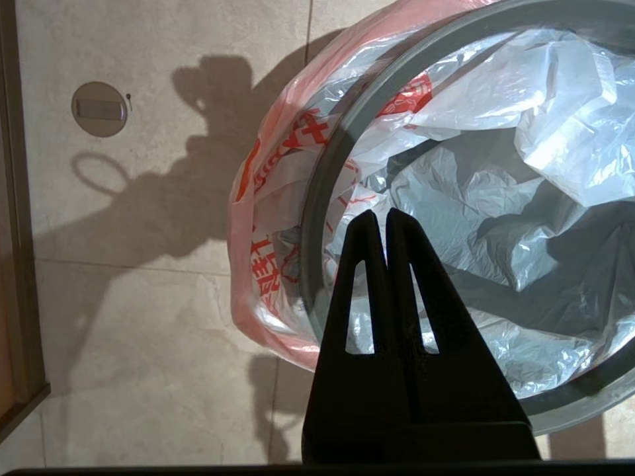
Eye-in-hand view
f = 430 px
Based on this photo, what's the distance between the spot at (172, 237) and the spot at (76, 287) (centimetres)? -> Approximately 14.2 cm.
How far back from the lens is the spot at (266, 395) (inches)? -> I'd say 23.3 in.
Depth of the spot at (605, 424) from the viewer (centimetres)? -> That's 60.6 cm.
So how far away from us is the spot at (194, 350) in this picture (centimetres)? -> Depth: 57.6 cm.
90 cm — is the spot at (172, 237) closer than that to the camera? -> yes
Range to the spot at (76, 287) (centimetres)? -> Estimated at 55.7 cm.
